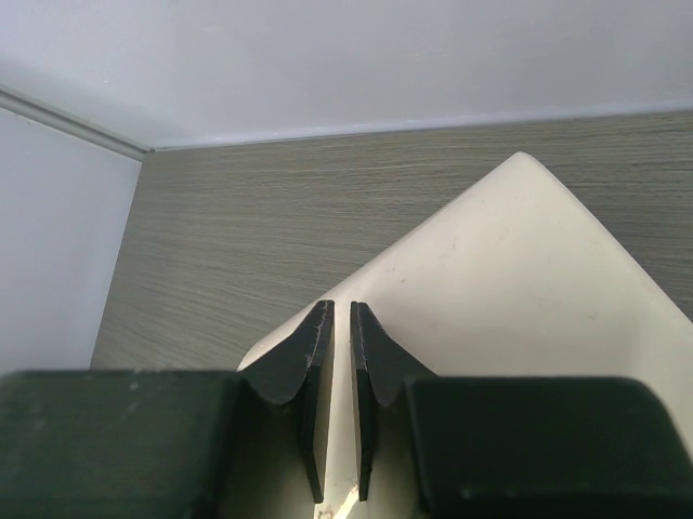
[INFO] sensor-to-cream box seen at (520, 281) distance (centimetres): 15.2
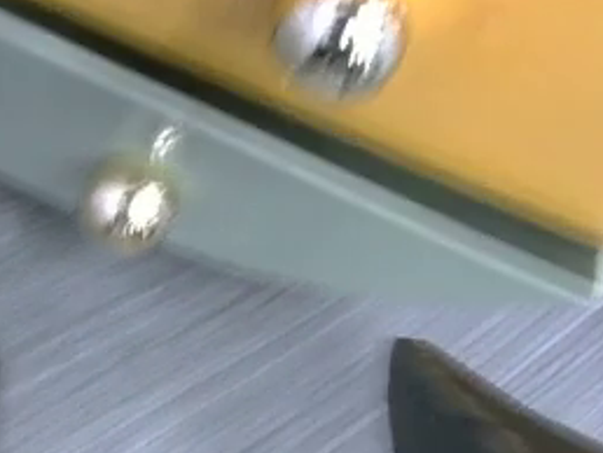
[INFO] sensor-to-surface at (68, 222) distance (centimetres): 25.9
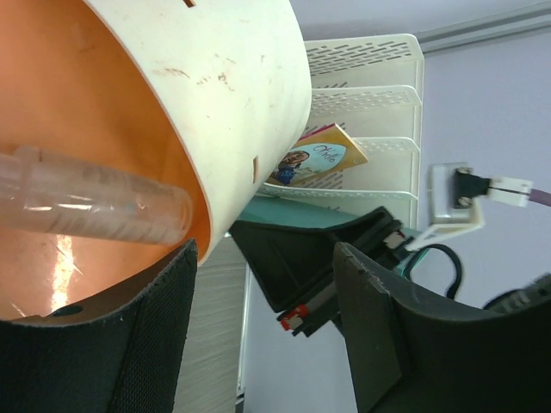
[INFO] sensor-to-surface at (361, 210) distance (centimetres): 58.1
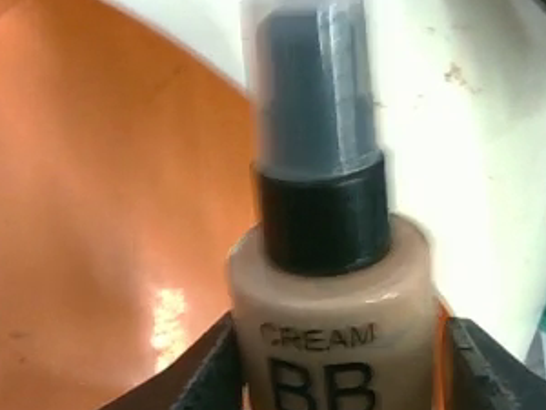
[INFO] sensor-to-beige BB-cream bottle seen at (330, 328) distance (centimetres): 11.9
